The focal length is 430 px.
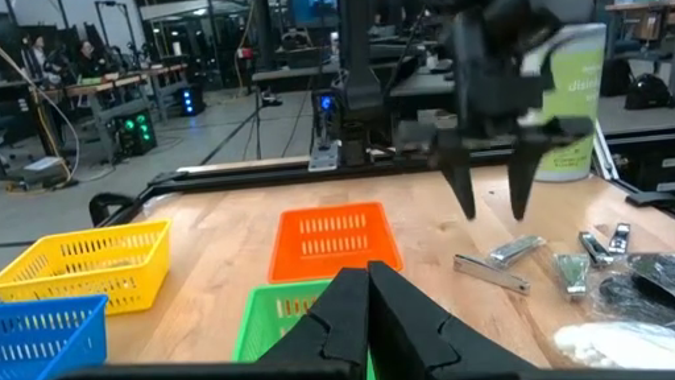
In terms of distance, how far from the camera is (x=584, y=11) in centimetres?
36.1

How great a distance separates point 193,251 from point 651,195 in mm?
583

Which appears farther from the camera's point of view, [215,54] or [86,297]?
[215,54]

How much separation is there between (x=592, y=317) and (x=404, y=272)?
17.0 centimetres

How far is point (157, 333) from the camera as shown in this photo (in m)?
0.39

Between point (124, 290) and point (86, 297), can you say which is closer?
point (86, 297)

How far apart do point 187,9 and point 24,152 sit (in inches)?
86.18

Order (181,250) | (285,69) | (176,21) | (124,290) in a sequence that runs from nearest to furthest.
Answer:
1. (124,290)
2. (181,250)
3. (285,69)
4. (176,21)

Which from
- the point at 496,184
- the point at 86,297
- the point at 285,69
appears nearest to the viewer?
the point at 86,297

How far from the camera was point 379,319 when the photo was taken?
0.09 metres

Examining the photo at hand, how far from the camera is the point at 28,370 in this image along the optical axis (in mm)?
348

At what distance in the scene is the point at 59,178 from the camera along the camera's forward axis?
11.673 feet

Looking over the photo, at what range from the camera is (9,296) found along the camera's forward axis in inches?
14.93

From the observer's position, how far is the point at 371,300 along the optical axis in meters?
0.09

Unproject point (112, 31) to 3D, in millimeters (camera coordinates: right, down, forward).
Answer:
(-2381, -1681, 4459)

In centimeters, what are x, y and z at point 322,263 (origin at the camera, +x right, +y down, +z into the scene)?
(-1.7, 8.2, 47.7)

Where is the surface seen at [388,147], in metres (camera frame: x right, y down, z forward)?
(0.093, -0.079, 0.799)

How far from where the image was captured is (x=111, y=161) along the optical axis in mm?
3754

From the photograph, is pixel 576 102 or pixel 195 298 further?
pixel 576 102

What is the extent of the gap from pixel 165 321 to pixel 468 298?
11.34 inches

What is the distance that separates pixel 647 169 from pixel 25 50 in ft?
13.74

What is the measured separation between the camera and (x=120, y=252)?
49.4cm

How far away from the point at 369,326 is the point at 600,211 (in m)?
0.55
